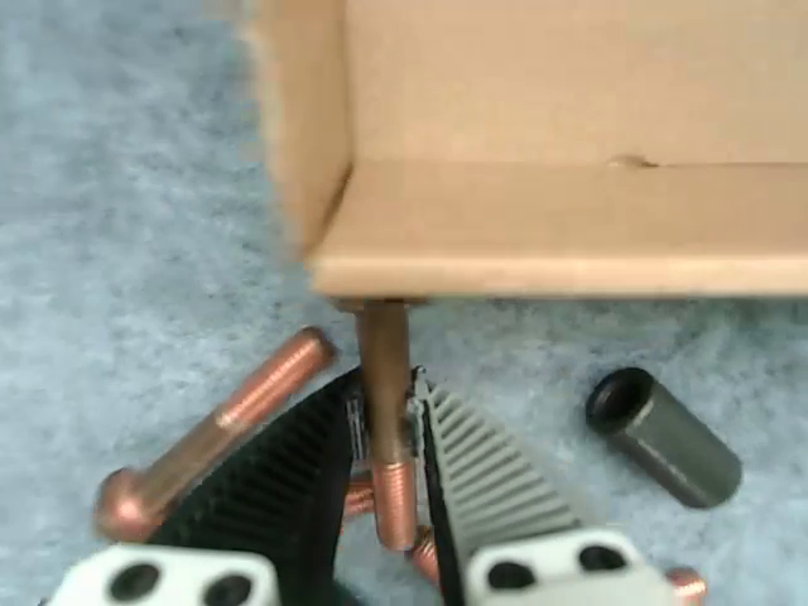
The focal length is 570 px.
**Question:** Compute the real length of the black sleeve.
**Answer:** The real-world length of the black sleeve comes to approximately 0.038 metres.

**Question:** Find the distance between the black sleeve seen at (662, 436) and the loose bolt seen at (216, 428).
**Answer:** The distance of the black sleeve from the loose bolt is about 0.100 metres.

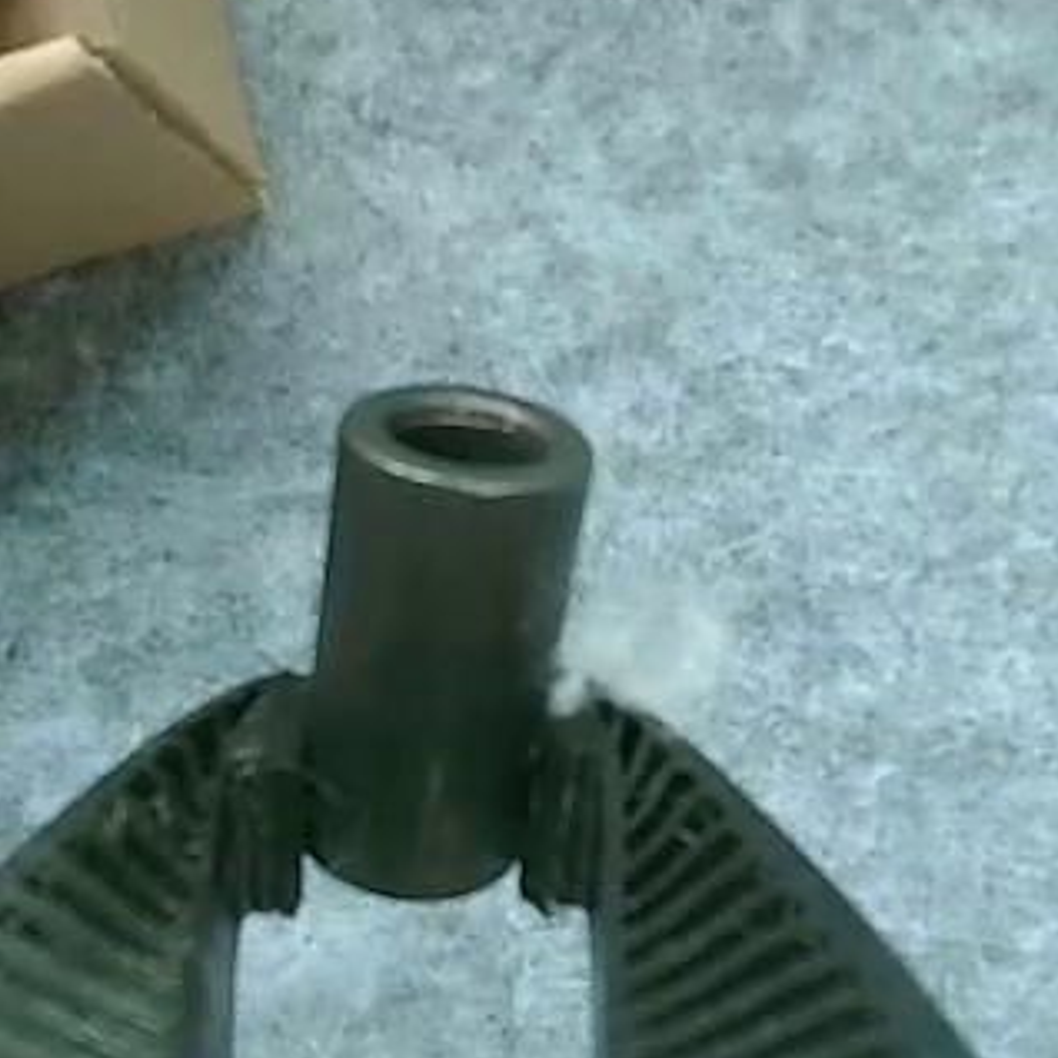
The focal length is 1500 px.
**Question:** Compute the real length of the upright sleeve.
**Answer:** The real-world length of the upright sleeve comes to approximately 0.042 metres.

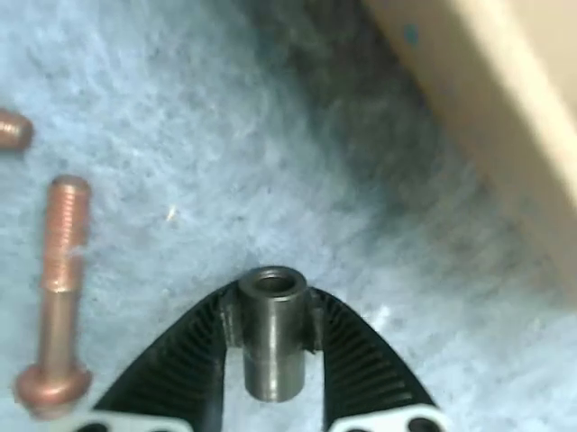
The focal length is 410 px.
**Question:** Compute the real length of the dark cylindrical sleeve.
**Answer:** The real-world length of the dark cylindrical sleeve comes to approximately 0.035 metres.

